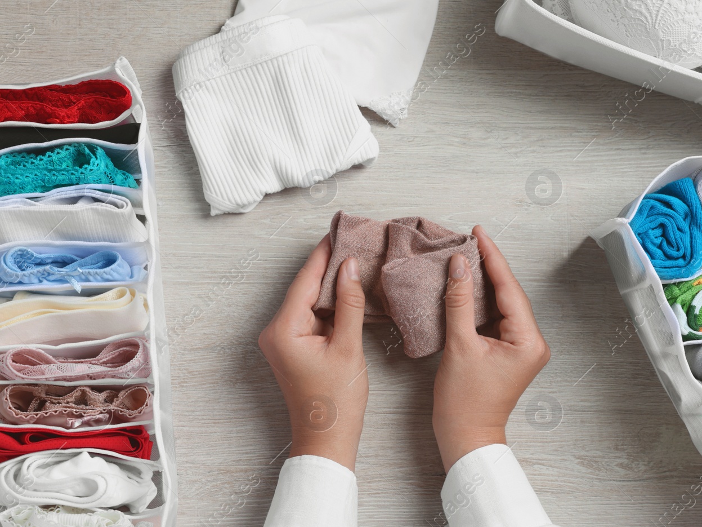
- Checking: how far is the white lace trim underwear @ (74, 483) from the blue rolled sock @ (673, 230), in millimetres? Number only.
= 479
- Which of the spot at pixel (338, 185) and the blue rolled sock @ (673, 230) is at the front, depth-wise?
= blue rolled sock @ (673, 230)
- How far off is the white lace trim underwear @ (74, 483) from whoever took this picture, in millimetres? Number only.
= 483
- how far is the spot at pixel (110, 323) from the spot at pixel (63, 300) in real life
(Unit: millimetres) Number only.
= 37
